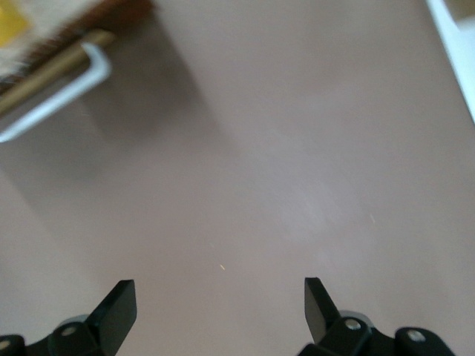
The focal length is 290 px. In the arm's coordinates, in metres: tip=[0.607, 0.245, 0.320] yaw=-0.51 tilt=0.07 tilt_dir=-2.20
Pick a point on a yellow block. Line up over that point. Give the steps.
Yellow block: at (13, 24)
Where the gripper would land: (232, 179)
Offset right in the image ≈ -0.207 m
Offset up in the image ≈ 0.190 m
Image right, in the arm's axes = (cos(yaw), sin(yaw)) = (cos(-0.51), sin(-0.51)) = (0.873, -0.488)
Image up, in the arm's axes = (-sin(yaw), cos(yaw)) = (0.488, 0.873)
Move = offset right × image right + offset up × image up = -0.207 × (0.873, -0.488) + 0.190 × (0.488, 0.873) = (-0.088, 0.267) m
Goal = tip + move = (0.607, 0.245) + (-0.088, 0.267) = (0.519, 0.512) m
Length of the move = √((-0.088)² + 0.267²) = 0.281 m
Lined up already (within 0.02 m)? 0.281 ≥ 0.02, so no
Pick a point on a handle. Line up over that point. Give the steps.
Handle: at (98, 72)
Where the gripper would land: (232, 179)
Offset right in the image ≈ -0.142 m
Offset up in the image ≈ 0.149 m
Image right, in the arm's axes = (cos(yaw), sin(yaw)) = (cos(-0.51), sin(-0.51)) = (0.873, -0.488)
Image up, in the arm's axes = (-sin(yaw), cos(yaw)) = (0.488, 0.873)
Move = offset right × image right + offset up × image up = -0.142 × (0.873, -0.488) + 0.149 × (0.488, 0.873) = (-0.051, 0.199) m
Goal = tip + move = (0.607, 0.245) + (-0.051, 0.199) = (0.556, 0.444) m
Length of the move = √((-0.051)² + 0.199²) = 0.205 m
Lined up already (within 0.02 m)? 0.205 ≥ 0.02, so no
